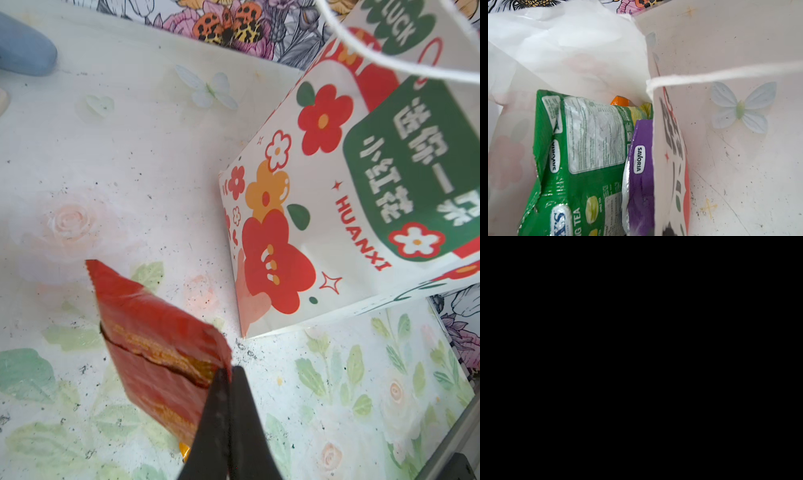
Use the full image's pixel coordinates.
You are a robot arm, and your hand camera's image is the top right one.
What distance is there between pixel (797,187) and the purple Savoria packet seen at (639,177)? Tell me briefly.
23.7 centimeters or so.

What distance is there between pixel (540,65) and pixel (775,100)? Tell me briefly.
32.6 centimeters or so.

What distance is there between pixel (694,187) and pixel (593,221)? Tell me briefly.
19.7 centimeters or so.

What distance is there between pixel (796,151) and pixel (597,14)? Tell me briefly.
30.4 centimeters or so.

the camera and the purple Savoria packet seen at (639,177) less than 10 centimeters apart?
no

